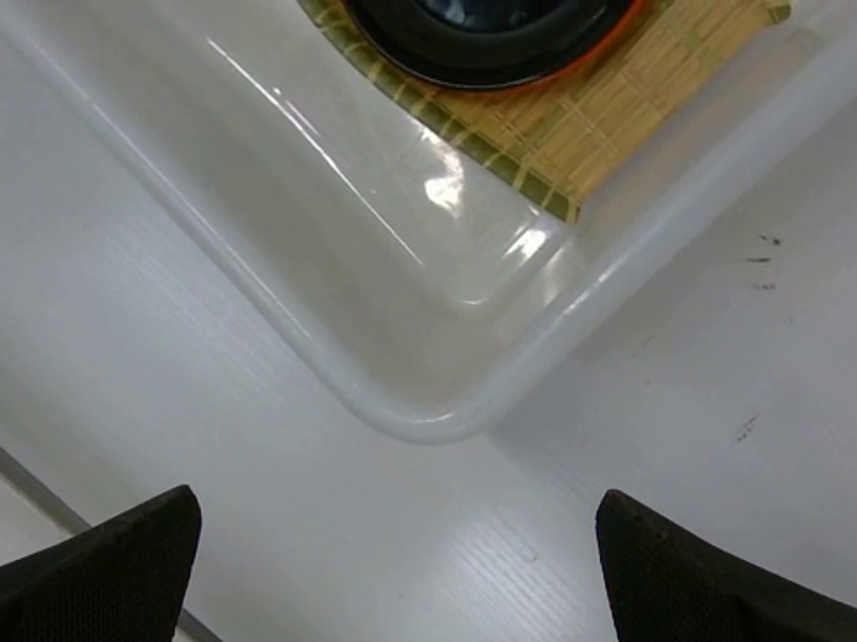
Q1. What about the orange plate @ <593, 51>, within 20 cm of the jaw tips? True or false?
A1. false

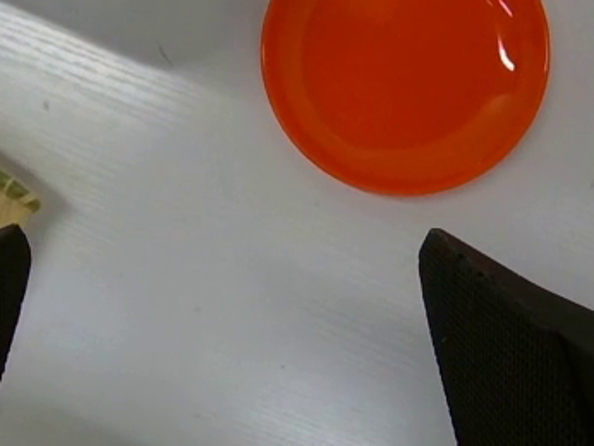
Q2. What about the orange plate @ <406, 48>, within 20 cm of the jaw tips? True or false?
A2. false

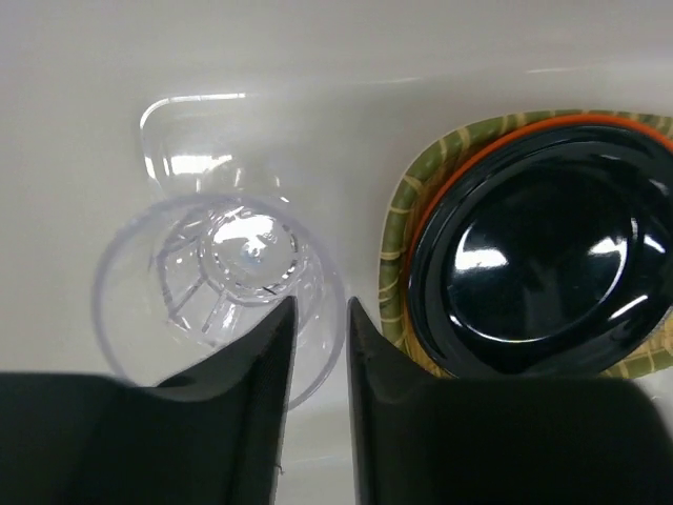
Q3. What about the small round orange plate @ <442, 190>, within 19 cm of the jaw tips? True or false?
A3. true

